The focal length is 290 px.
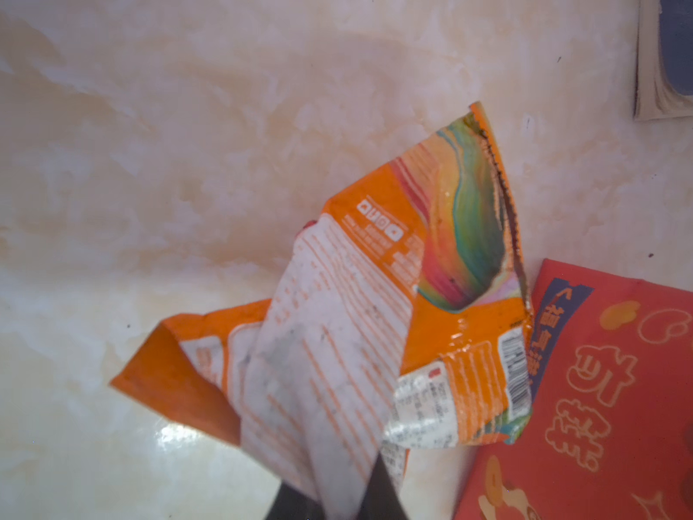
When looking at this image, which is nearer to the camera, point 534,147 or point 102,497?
point 102,497

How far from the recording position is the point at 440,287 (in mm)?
90

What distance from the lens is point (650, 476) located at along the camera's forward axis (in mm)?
129

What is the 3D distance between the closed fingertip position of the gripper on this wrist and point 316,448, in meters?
0.033

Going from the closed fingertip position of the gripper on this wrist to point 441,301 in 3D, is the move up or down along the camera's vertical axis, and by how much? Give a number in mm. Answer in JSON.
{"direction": "up", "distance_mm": 39}

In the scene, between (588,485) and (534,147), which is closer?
(588,485)

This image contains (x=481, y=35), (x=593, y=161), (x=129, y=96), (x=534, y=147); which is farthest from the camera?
(x=593, y=161)

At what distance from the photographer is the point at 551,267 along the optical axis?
8.49 inches

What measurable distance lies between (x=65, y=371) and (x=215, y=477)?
87 millimetres

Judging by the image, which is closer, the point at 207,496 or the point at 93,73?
the point at 93,73

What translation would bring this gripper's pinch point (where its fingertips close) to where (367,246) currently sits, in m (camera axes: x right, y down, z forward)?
(0.011, -0.054, -0.012)

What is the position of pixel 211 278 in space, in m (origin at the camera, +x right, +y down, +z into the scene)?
(-0.065, 0.008, 0.138)

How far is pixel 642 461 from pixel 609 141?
0.689 feet

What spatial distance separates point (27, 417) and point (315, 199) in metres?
0.154

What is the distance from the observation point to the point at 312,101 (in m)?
0.145

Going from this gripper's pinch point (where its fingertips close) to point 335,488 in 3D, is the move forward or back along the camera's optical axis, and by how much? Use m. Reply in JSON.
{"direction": "back", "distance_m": 0.034}

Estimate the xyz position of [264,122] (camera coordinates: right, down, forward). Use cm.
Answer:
(-4.0, -6.2, 13.8)

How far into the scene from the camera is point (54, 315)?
0.381 ft

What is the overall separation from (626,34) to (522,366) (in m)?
0.274

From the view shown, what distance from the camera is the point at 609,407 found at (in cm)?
14.9

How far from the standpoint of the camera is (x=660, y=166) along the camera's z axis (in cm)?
26.4

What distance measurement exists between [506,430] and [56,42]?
0.211 m

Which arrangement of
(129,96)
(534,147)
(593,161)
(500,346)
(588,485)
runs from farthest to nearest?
(593,161) → (534,147) → (588,485) → (129,96) → (500,346)

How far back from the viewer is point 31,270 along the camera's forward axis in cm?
11.2

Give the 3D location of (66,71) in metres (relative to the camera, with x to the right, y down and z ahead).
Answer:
(-0.110, -0.069, 0.108)

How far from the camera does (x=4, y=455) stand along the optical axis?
0.116 m

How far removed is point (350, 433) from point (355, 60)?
0.158 m
